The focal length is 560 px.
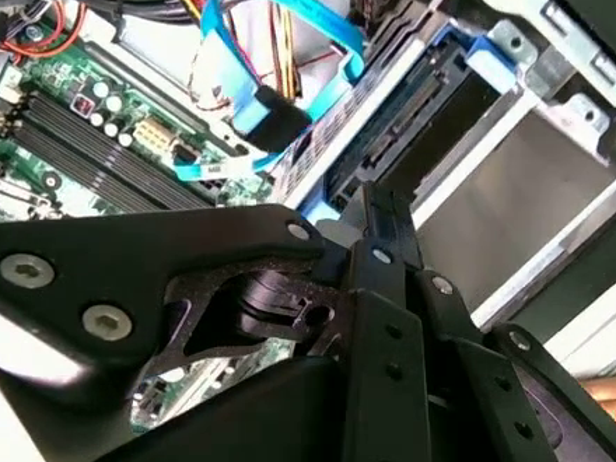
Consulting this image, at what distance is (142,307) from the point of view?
0.078 m

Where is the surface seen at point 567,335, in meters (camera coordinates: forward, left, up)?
(0.407, -0.199, -0.080)

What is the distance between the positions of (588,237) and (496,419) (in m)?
0.124

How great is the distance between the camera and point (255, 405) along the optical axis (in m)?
0.076

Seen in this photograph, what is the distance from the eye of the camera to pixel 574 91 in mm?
175

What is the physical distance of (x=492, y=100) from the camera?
7.13 inches

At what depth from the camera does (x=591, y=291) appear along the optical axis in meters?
0.187

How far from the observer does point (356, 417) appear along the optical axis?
2.80 inches

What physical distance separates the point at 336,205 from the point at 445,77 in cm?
5.7

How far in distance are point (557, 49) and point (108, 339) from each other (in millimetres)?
165

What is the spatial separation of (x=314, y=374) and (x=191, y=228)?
0.112 ft

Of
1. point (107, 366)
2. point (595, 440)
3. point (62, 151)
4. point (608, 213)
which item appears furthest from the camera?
point (62, 151)

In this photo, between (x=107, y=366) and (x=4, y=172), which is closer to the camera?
(x=107, y=366)

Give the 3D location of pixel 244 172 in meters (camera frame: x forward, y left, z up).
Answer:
(0.286, 0.032, 0.029)

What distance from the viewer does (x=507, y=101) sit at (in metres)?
0.183

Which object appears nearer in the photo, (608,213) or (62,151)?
(608,213)

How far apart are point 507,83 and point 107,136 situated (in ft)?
0.778

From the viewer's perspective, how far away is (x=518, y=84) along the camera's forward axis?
0.590 feet

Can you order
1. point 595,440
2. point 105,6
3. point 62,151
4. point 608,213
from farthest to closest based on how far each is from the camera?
1. point 62,151
2. point 105,6
3. point 608,213
4. point 595,440

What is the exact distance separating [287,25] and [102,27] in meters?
0.122

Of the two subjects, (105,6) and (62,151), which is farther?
(62,151)

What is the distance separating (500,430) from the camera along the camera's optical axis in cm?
8.1

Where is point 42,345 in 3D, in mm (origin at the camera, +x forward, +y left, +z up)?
(67, 31, -14)
